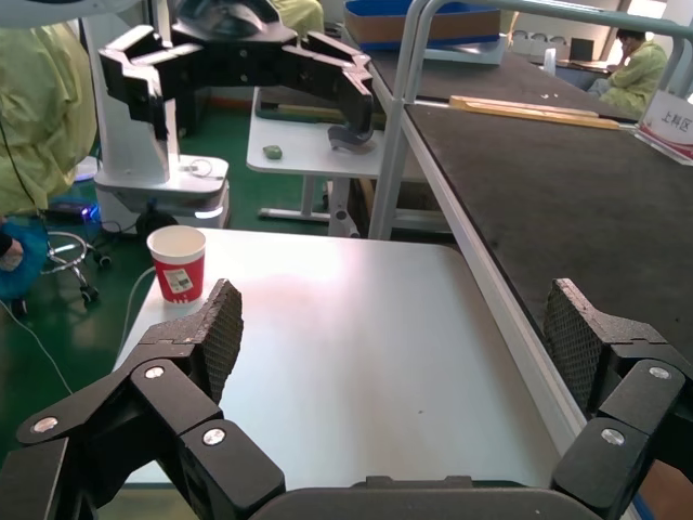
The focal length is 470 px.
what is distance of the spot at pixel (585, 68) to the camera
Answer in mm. 4725
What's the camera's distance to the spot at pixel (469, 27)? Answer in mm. 1666
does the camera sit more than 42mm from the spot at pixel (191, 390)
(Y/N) Y.
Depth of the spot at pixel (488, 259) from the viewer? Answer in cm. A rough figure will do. 56
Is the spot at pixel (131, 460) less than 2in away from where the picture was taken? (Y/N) N.
